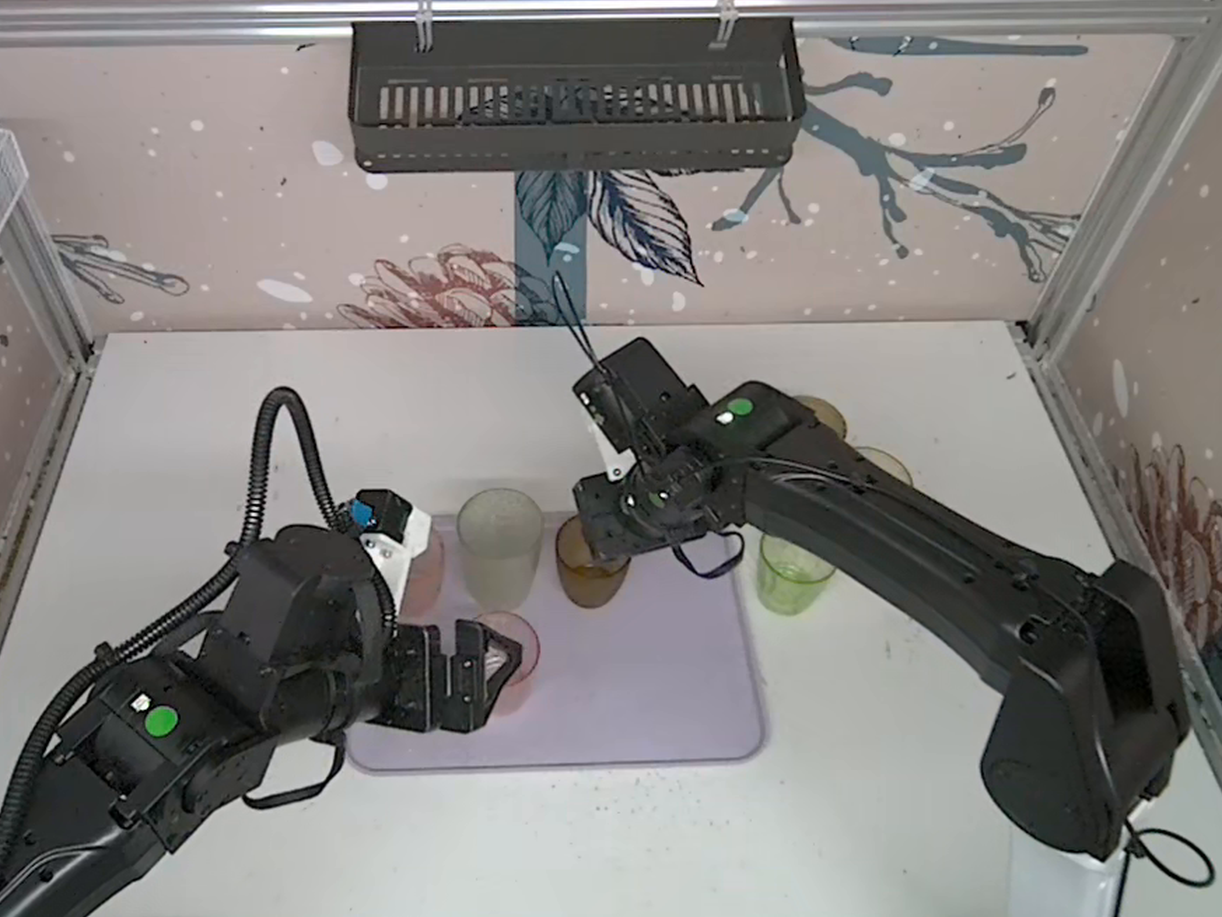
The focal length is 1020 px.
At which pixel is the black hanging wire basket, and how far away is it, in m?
(420, 102), 0.947 m
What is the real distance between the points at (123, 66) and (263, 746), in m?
0.76
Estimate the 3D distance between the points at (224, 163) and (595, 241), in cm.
42.1
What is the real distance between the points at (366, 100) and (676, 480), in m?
0.52
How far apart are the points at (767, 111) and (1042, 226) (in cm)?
43.2
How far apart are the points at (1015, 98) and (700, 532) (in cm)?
60.6
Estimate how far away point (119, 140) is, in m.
1.07
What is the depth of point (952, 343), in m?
1.23
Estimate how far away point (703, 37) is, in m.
0.94
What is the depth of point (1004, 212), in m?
1.15
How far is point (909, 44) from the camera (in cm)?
99.4
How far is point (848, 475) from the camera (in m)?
0.57
